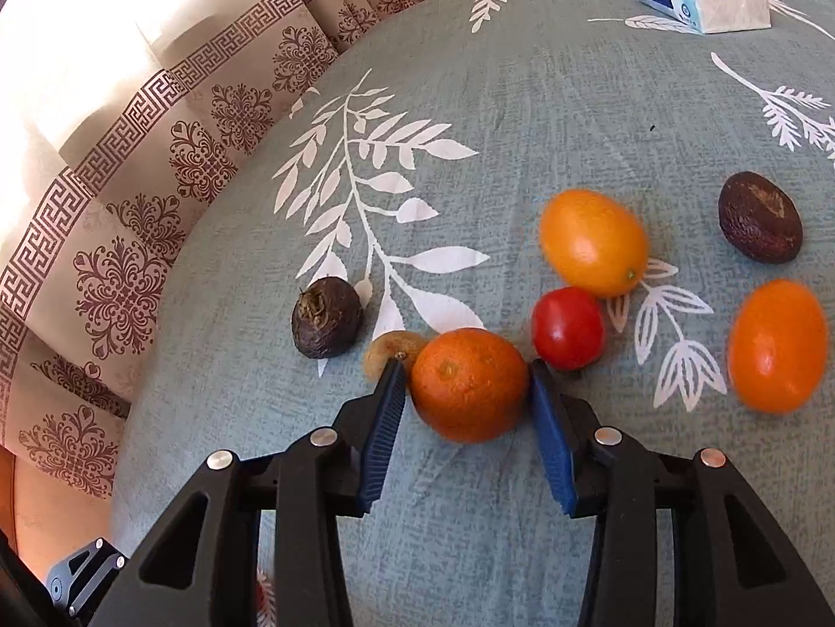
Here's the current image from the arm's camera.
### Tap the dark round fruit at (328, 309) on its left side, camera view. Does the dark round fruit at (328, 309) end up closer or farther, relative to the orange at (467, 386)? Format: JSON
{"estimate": "closer"}

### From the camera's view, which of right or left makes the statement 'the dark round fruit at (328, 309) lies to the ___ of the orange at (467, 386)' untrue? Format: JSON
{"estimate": "right"}

